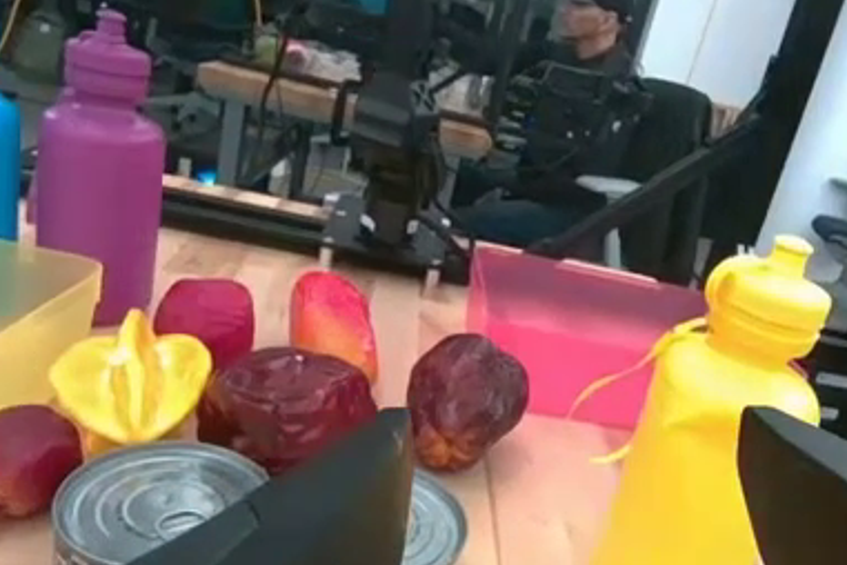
In camera coordinates, the red fruit located at (332, 330) has a depth of forty-seven centimetres.
In the pointing direction, the distance still to close between the jaws and the purple bottle is thirty-five centimetres.
Seen from the wrist camera, the purple bottle is offset from the fingertips by twenty-seven centimetres to the left.
Measured against the claw, the red fruit located at (332, 330) lies left.
